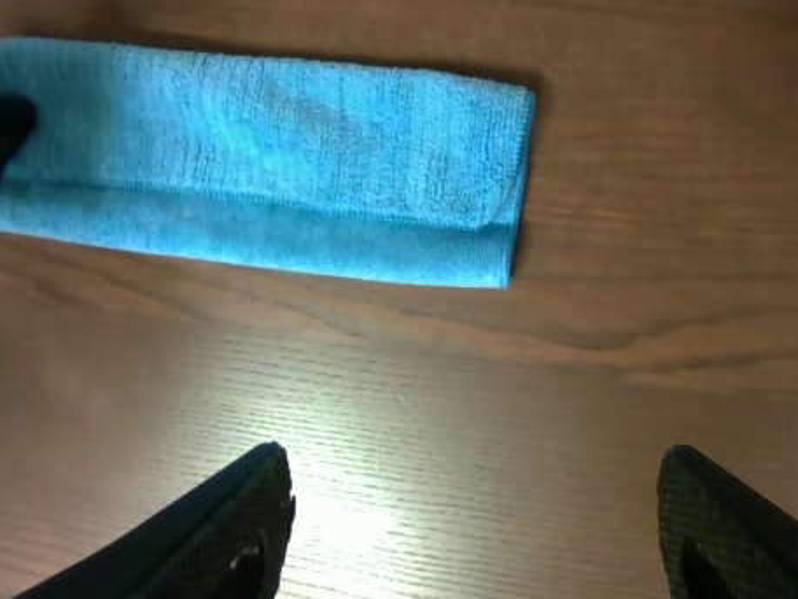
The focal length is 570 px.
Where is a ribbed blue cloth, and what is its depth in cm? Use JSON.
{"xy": [328, 169], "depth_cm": 30.4}
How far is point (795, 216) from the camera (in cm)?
29.3
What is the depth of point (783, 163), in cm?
29.2
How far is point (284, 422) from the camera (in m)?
0.331
